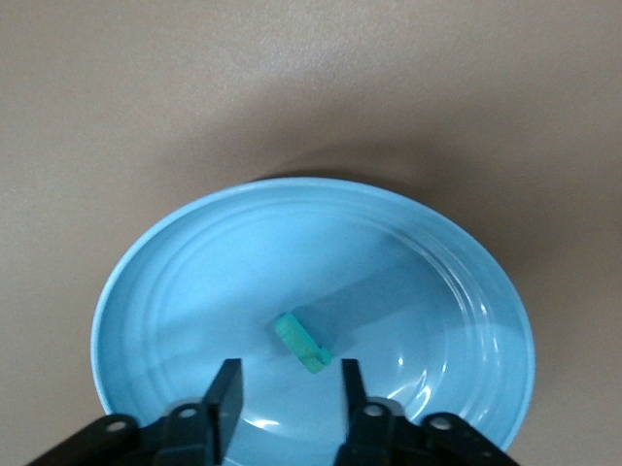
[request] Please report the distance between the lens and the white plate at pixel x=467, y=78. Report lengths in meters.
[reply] White plate not visible
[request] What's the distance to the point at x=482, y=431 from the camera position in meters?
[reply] 0.184 meters
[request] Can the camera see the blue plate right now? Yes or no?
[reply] Yes
